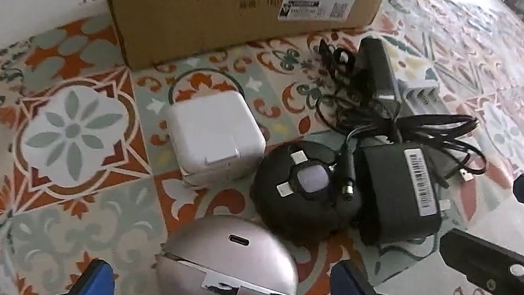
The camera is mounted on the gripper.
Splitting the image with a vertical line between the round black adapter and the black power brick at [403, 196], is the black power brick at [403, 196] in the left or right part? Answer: right
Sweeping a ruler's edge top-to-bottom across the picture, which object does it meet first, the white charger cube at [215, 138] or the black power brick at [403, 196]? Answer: the white charger cube
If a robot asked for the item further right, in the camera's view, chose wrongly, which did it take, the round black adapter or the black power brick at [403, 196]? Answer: the round black adapter
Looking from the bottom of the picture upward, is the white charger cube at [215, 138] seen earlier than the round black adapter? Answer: no
